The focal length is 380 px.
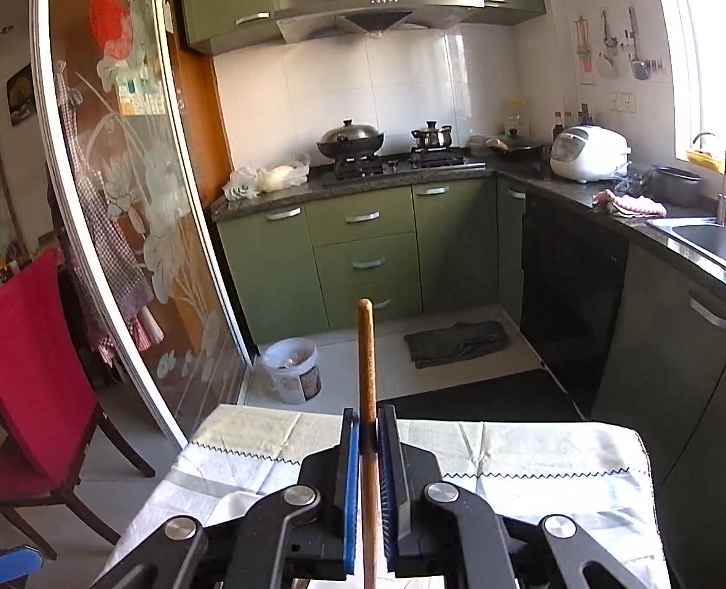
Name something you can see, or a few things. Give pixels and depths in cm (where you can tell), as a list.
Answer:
- dark wooden chopstick (367, 368)
- glass sliding door (132, 201)
- small bin (295, 371): 147.2 cm
- red chair (34, 380)

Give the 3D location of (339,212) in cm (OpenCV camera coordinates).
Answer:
(-9.9, -35.5, 160.2)

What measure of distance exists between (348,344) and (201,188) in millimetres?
1030

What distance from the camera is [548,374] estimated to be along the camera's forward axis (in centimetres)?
144.8

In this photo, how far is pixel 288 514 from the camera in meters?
0.068

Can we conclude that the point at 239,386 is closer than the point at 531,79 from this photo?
Yes

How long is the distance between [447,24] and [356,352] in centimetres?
184.3

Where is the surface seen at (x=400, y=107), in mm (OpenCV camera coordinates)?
(204, -1034, 1903)

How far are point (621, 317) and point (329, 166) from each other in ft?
5.196

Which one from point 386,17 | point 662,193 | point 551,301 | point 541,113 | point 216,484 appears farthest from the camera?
point 541,113

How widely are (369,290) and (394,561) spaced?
1721 mm

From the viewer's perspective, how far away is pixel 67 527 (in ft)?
3.201

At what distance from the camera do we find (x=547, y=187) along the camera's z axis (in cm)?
117.9

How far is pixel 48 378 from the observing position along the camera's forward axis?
31.01 inches

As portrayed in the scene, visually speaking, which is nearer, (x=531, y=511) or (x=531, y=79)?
(x=531, y=511)

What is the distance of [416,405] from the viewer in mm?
1441

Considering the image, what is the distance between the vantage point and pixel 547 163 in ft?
4.985

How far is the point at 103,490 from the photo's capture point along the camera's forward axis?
3.771 ft
